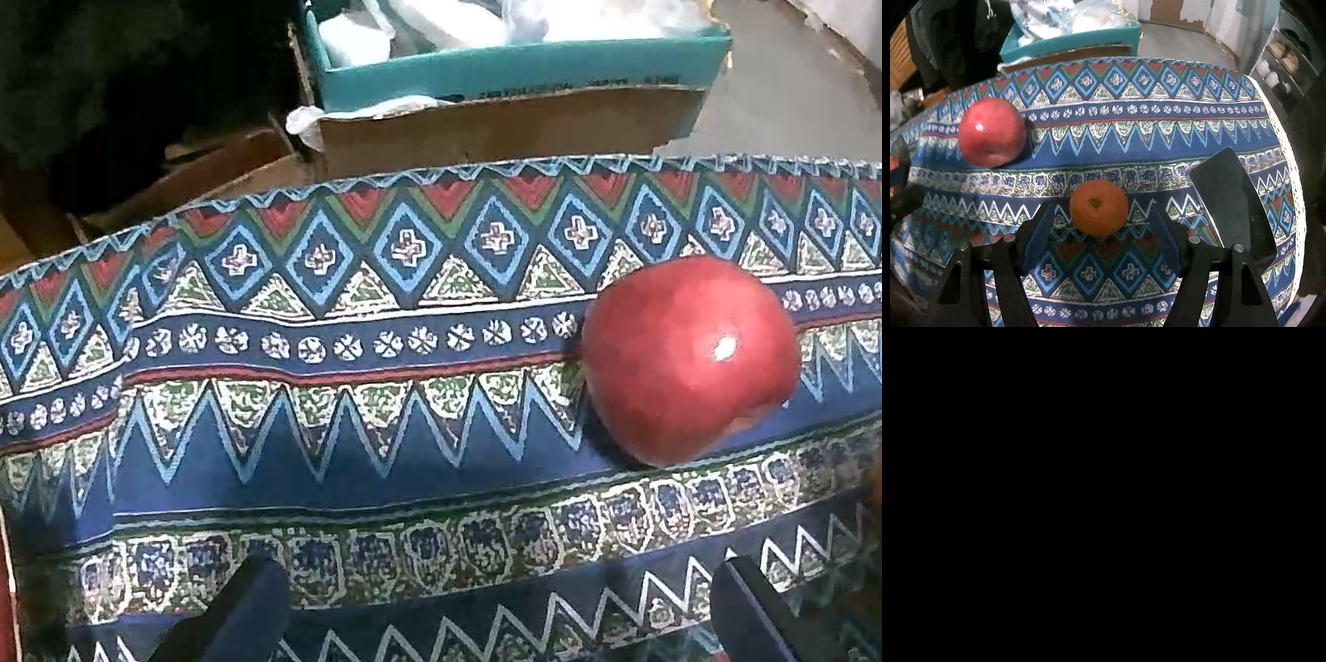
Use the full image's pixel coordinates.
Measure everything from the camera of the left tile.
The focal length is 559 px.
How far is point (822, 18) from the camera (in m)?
1.174
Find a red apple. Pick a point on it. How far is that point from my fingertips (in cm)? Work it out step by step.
Where the fingertips would meet: pixel (495, 549), depth ≈ 13.1 cm
Red apple: pixel (692, 360), depth ≈ 15.0 cm
Forward = object depth − fingertip depth = 15.0 − 13.1 = 1.9 cm
Right of the fingertips ≈ 5.5 cm
Down from the fingertips ≈ -4.7 cm
Straight-line distance = √(forward² + right² + down²) = √(1.9² + 5.5² + (-4.7)²) = 7.5 cm
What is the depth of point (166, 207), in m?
0.535
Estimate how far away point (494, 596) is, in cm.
17.3
